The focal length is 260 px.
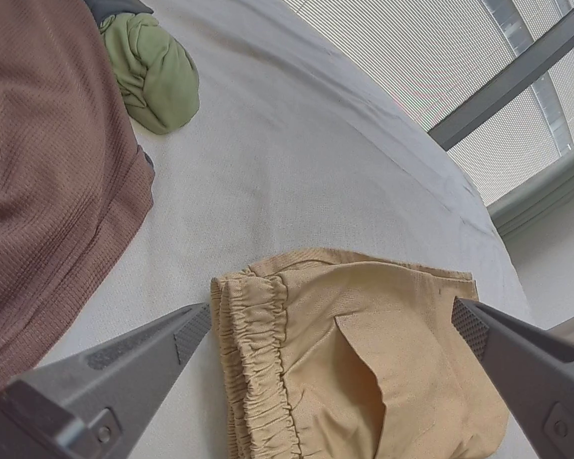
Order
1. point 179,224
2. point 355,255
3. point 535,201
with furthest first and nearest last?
point 535,201, point 355,255, point 179,224

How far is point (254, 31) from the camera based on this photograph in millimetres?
413

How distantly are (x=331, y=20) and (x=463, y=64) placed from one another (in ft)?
2.374

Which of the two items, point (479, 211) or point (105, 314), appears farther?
point (479, 211)

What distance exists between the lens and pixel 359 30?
0.906m

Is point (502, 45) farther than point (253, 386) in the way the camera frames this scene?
Yes

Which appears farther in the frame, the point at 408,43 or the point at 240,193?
the point at 408,43

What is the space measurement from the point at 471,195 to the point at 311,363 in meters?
1.267

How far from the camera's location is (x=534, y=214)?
4.434 feet

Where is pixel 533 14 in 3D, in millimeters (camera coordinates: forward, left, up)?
(630, -1211, 1014)

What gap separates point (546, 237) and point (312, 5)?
7.003 feet

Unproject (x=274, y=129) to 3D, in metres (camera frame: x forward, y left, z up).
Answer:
(0.311, 0.018, 0.125)

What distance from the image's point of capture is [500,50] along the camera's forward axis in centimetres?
83.5

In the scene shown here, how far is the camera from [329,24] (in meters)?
0.903

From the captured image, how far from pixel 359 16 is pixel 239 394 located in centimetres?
128.2

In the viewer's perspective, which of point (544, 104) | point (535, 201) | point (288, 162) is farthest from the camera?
point (535, 201)

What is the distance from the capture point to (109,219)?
5.91 inches

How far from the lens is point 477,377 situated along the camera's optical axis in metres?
0.313

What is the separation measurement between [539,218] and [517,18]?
4.686ft

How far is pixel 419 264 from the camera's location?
1.146 ft

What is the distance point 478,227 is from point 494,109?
2.516 ft

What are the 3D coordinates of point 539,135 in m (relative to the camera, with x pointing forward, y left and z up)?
(1.054, -1.527, 0.502)

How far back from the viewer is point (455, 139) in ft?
3.864
